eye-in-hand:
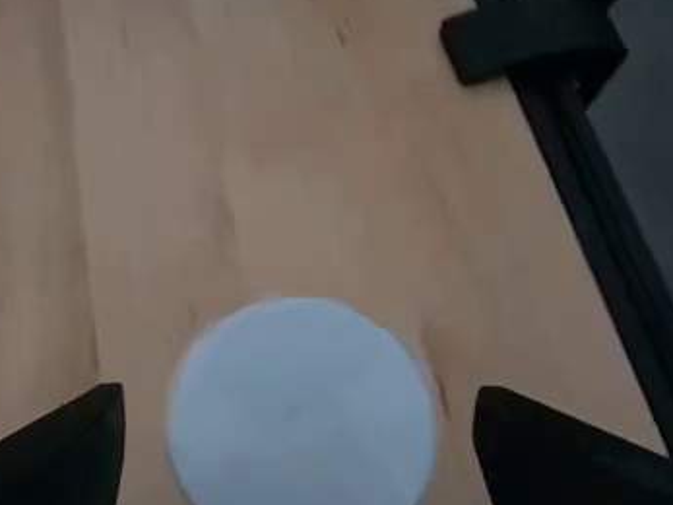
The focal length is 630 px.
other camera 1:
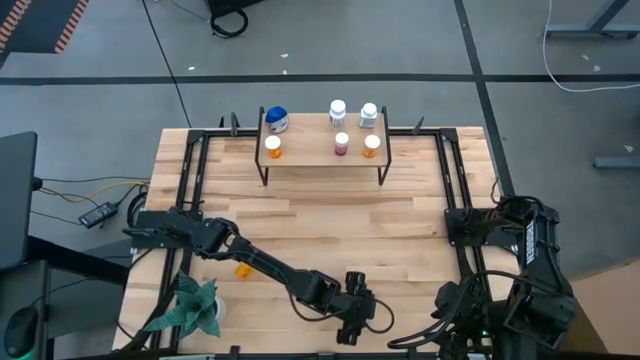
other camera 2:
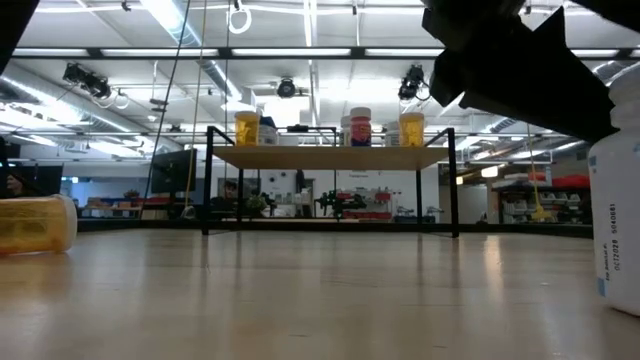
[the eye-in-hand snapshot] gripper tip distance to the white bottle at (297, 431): 23 mm
